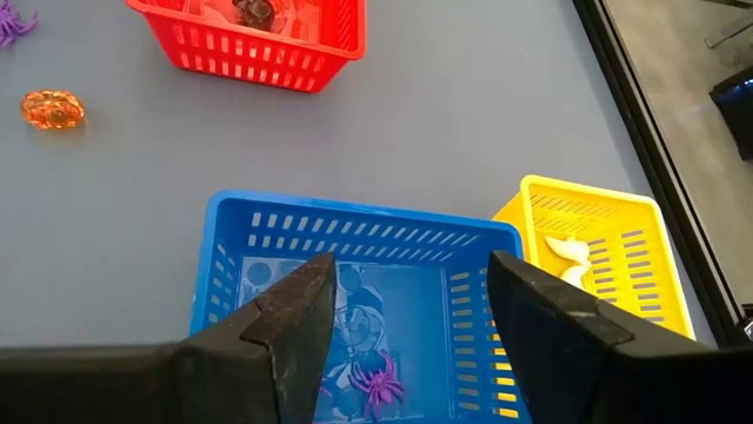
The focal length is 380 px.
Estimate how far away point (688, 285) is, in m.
0.322
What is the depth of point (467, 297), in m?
0.221
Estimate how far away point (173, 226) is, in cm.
19.6
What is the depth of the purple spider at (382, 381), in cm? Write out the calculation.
Real span ~ 2.0 cm
Edges: (361, 390), (396, 376)
Span in the image = sqrt((396 - 361)**2 + (390 - 376)**2) = 38 px
Distance from the camera = focal length * real span / span in the image = 380 * 2.0 / 38 = 20.0 cm
